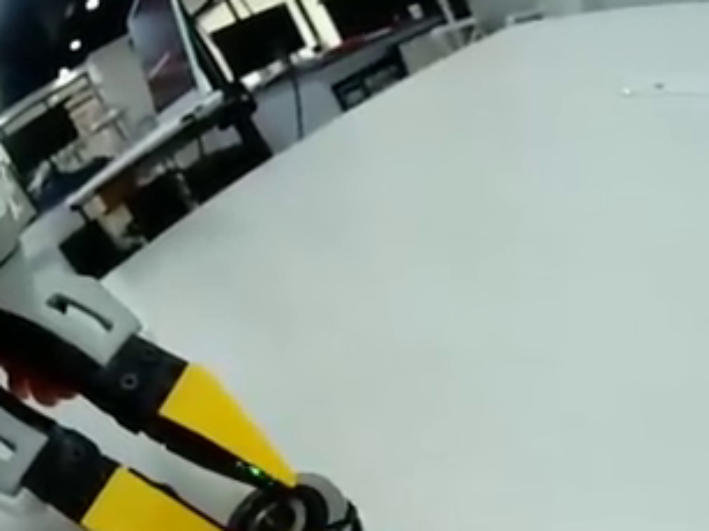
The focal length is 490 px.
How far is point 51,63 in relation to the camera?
3.620 metres

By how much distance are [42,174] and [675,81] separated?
11.778ft

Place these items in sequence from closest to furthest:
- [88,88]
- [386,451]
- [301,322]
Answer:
[386,451] < [301,322] < [88,88]

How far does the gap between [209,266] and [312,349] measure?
0.628 feet

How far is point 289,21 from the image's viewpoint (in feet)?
7.848

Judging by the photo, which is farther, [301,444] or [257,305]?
[257,305]

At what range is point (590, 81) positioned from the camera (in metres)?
0.422

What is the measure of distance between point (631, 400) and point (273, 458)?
0.116 metres

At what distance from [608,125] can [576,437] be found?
0.891ft

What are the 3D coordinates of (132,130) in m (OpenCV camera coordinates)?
(-1.841, -1.174, 3.720)

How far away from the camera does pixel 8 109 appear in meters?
3.507

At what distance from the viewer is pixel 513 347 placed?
0.598 feet

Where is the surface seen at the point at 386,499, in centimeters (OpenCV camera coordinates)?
(1.2, 7.5, 14.5)

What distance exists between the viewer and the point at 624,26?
1.988ft

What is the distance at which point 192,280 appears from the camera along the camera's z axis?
38.0cm

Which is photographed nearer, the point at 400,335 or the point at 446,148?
the point at 400,335

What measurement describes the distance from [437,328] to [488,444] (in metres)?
0.070

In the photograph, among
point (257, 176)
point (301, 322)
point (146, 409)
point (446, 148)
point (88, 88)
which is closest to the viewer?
point (146, 409)

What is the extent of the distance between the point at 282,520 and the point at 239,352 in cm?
14.2

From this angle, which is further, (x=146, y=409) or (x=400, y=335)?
(x=400, y=335)

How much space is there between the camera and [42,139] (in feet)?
8.761

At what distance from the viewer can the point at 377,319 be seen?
234 millimetres

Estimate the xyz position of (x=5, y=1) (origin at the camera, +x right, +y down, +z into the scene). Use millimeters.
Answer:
(-2380, -1957, 2433)
